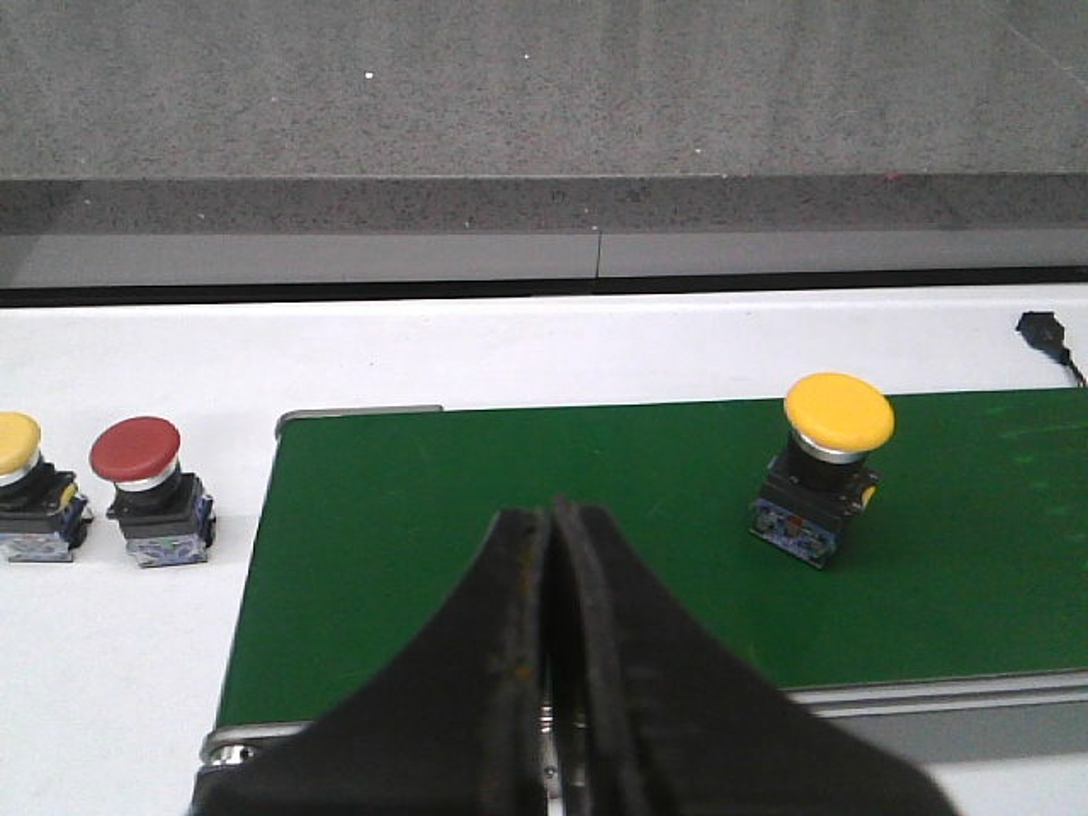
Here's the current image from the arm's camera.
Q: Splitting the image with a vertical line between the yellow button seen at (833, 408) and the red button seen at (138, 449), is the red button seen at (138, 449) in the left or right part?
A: left
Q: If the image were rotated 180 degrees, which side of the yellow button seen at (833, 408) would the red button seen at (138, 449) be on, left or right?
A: right
